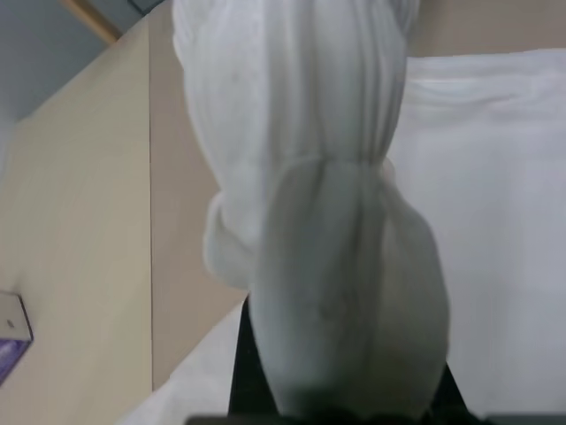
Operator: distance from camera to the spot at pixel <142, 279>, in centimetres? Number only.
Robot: 32.5
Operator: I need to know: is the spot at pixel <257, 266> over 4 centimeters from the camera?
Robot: Yes.
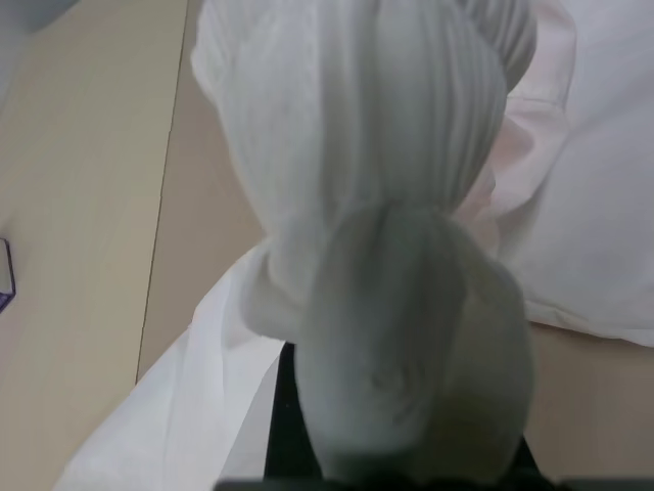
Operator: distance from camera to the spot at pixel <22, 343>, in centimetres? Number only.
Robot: 33.1
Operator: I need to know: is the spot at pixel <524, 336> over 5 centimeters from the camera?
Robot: Yes.
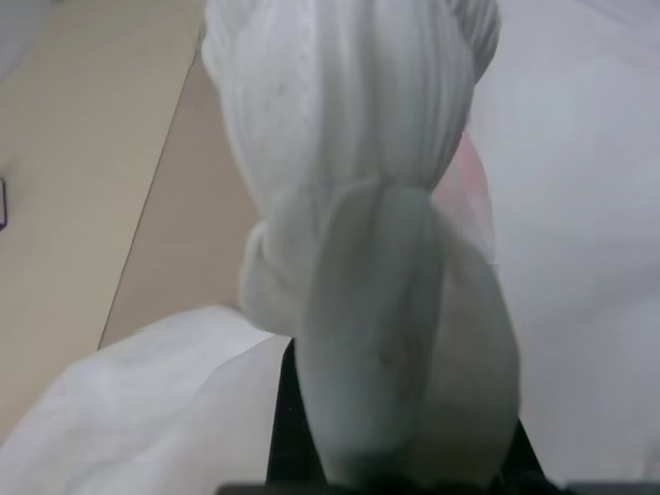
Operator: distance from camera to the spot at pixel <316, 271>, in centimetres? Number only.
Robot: 6.5
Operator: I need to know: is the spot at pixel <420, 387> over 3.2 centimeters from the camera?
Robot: Yes.
